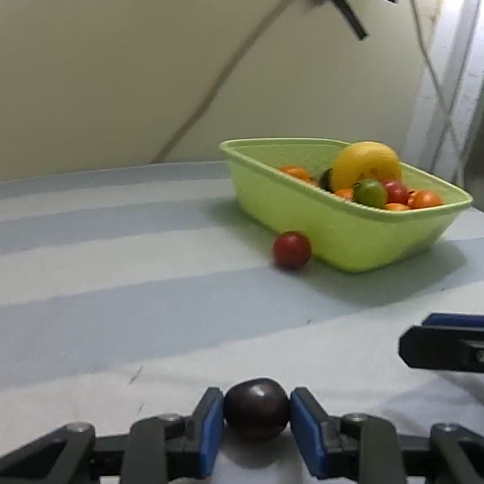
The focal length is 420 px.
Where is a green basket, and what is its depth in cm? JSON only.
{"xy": [364, 241], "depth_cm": 26.2}
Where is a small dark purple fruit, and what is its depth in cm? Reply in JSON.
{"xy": [256, 408], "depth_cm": 14.3}
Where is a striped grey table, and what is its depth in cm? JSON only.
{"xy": [28, 309], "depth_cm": 20.3}
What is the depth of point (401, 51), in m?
0.555
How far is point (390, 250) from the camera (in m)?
0.280
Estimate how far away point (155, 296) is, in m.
0.232
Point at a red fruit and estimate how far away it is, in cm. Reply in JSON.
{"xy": [291, 249], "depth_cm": 27.2}
